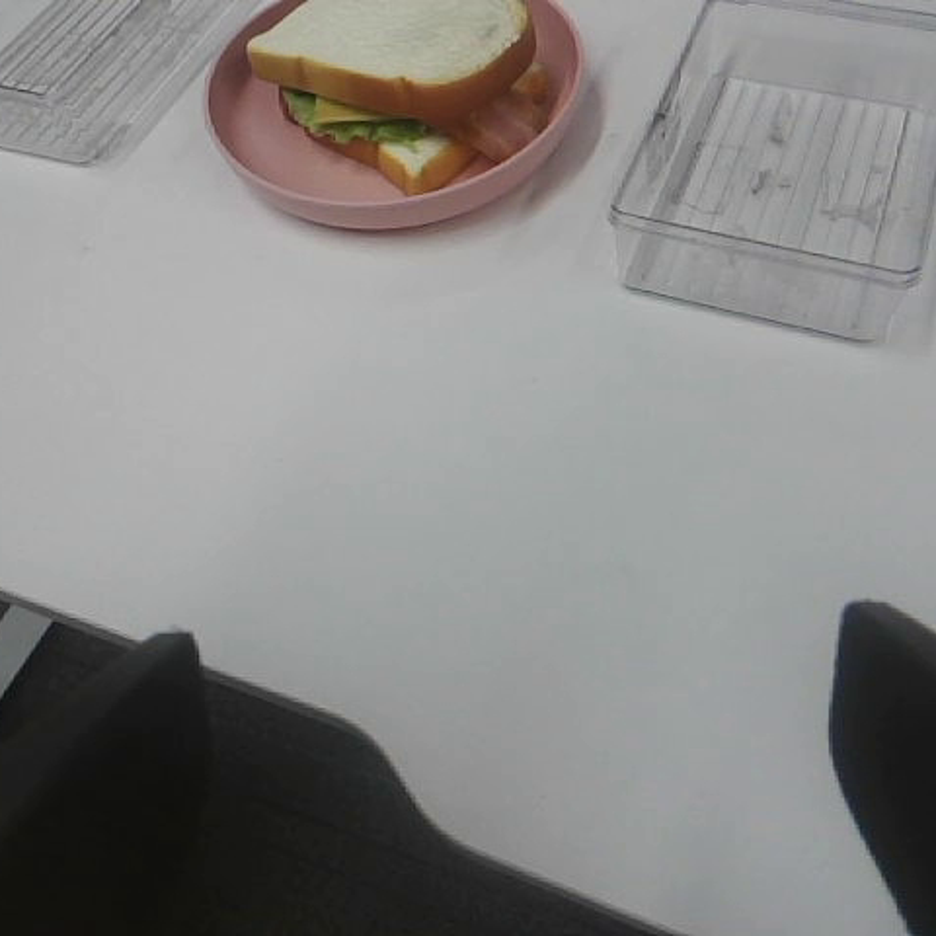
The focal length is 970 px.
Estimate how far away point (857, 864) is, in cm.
31.9
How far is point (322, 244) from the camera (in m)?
0.496
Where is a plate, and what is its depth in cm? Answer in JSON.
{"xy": [309, 180], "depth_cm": 51.4}
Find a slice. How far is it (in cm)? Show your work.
Location: (426, 59)
Endpoints: (250, 63), (529, 63)
Span in pixels = 529 - 250 = 279 px
True span ~ 14.6 cm
Depth = focal length * true span / span in pixels = 970 * 14.6 / 279 = 50.8 cm
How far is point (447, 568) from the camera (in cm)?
38.8
